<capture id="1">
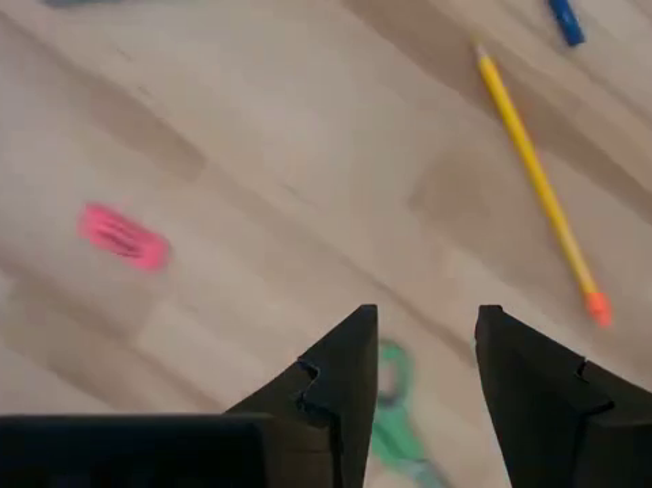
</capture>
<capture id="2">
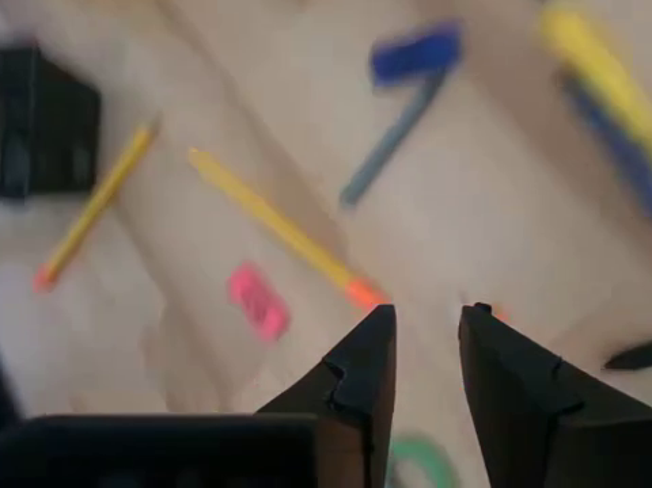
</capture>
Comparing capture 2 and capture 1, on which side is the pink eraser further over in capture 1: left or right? left
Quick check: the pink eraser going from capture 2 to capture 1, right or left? left
